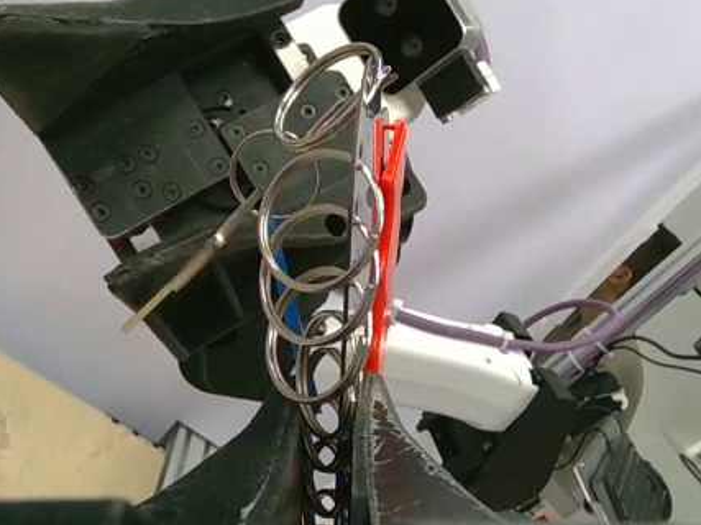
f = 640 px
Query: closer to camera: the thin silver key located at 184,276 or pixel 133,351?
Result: the thin silver key located at 184,276
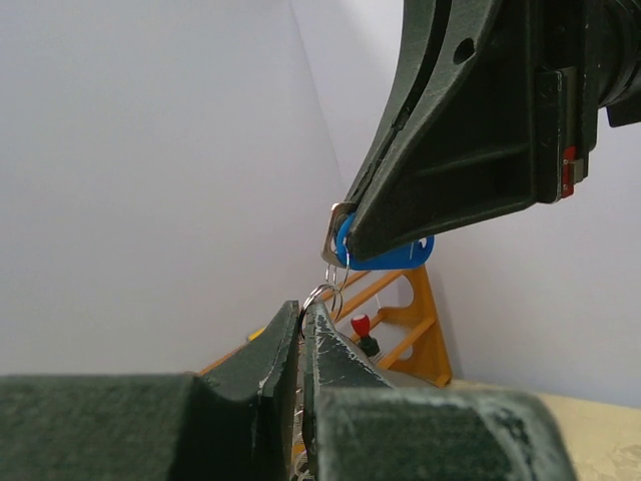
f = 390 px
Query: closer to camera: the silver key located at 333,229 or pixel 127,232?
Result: the silver key located at 333,229
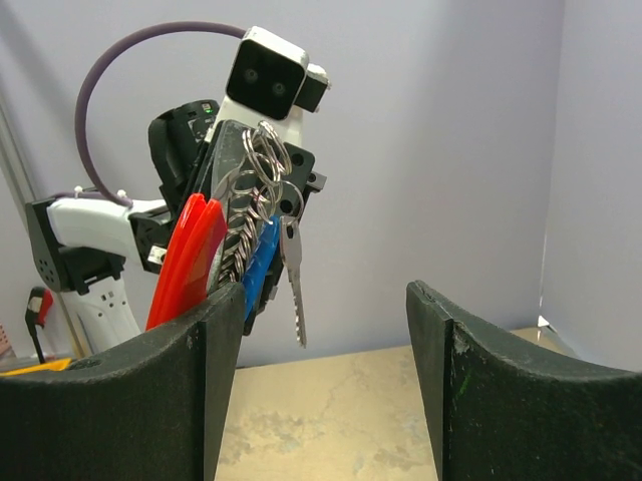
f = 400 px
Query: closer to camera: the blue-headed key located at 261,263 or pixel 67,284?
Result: the blue-headed key located at 261,263
